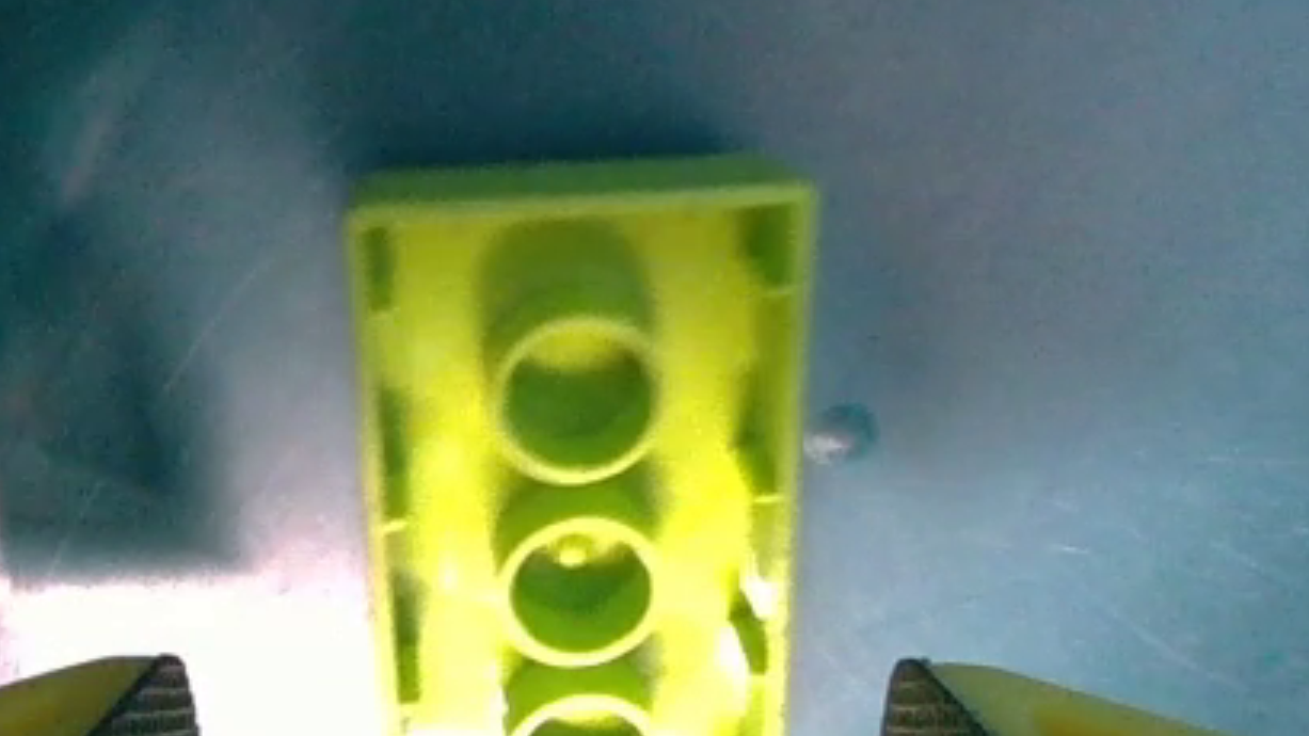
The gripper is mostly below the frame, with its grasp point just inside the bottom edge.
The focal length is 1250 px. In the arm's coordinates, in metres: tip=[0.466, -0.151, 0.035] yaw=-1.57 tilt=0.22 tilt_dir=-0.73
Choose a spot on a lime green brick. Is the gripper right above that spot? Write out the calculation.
Lime green brick: at (577, 542)
Where the gripper would land: (531, 691)
Gap right in the picture: about 0.004 m
Gap up in the picture: about 0.011 m
Picture right, in the arm's axes = (cos(yaw), sin(yaw)) = (cos(-1.57), sin(-1.57)) = (0.001, -1.000)
Picture up, in the arm's axes = (-sin(yaw), cos(yaw)) = (1.000, 0.001)
Move = gap right * picture right + gap up * picture up = 0.004 * (0.001, -1.000) + 0.011 * (1.000, 0.001) = (0.011, -0.004) m
Goal = tip + move = (0.466, -0.151) + (0.011, -0.004) = (0.477, -0.155) m
Length of the move = sqrt(0.011^2 + (-0.004)^2) = 0.012 m
Lined up (within 0.02 m)? 0.012 < 0.02, so yes
